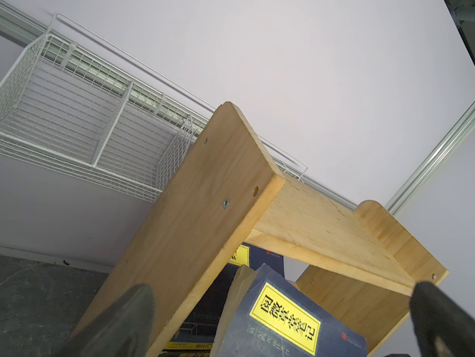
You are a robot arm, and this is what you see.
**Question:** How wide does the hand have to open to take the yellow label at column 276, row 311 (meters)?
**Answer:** 0.032

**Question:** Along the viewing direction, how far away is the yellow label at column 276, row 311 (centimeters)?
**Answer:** 26.2

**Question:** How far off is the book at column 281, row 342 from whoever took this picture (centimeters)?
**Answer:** 25.1

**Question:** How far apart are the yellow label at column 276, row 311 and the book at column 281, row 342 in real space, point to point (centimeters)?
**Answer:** 2.4

